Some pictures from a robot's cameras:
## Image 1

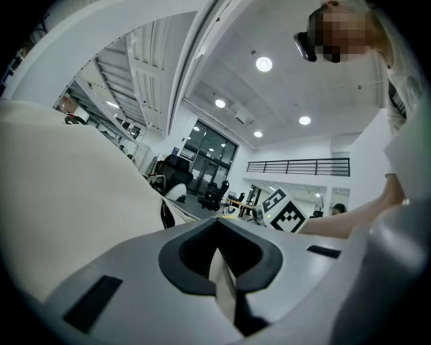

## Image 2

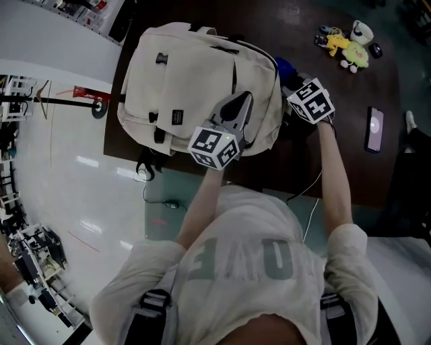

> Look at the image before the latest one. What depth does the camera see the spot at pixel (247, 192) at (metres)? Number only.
7.15
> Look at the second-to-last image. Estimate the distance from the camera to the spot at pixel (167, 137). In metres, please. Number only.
4.97
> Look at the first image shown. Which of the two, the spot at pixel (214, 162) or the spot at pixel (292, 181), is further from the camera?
spot at pixel (214, 162)
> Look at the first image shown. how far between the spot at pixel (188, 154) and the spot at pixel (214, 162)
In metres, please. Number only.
1.70
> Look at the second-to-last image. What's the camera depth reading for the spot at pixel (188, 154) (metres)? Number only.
5.79
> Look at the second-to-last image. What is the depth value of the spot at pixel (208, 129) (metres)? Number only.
6.39
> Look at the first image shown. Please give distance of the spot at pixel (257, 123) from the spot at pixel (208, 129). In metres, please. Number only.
3.14
